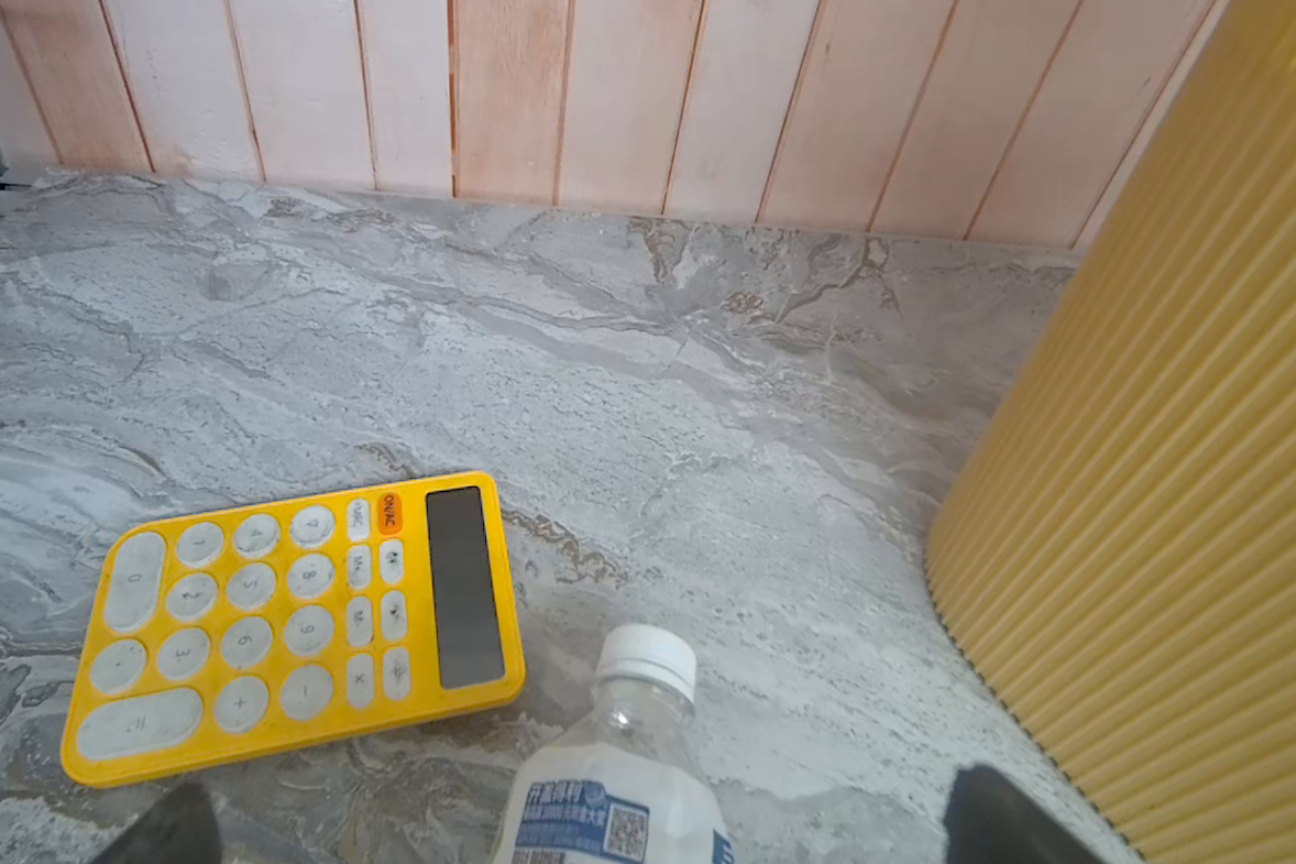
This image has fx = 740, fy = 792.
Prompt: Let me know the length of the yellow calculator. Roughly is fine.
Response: ~14 centimetres

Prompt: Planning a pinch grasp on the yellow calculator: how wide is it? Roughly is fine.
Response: ~8 centimetres

